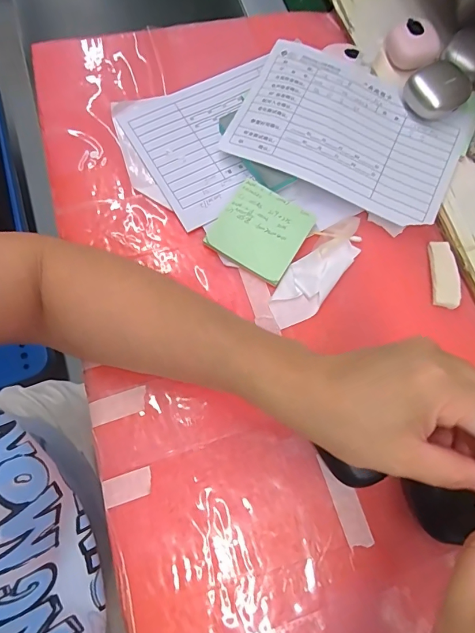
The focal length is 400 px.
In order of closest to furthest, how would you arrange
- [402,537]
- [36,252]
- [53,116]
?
1. [36,252]
2. [402,537]
3. [53,116]

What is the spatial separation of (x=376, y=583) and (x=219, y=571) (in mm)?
115

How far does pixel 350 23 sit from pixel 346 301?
0.32 meters

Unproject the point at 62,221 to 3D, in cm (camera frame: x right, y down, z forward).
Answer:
(-16.2, -8.8, 37.4)

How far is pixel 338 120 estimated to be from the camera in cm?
38.6

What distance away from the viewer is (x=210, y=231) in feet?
1.19

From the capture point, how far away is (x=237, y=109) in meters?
0.40

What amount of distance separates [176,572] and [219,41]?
1.729 feet

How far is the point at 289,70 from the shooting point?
0.40 metres

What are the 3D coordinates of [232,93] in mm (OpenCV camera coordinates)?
(-5, -229, 415)

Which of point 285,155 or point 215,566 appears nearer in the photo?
point 215,566

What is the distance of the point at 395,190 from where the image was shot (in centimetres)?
37.3

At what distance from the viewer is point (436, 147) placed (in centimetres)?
38.5

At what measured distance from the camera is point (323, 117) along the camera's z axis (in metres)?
0.39

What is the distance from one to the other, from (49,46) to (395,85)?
0.37 m

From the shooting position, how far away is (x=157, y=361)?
0.879 ft

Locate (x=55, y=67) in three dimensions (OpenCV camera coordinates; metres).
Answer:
(-0.193, -0.264, 0.429)

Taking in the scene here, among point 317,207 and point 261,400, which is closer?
point 261,400

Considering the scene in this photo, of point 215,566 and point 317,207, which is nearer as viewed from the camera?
point 215,566

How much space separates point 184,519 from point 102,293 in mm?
176

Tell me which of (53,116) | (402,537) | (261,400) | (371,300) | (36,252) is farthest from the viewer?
(53,116)

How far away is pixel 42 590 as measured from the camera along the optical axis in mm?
228

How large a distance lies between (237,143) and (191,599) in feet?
1.24
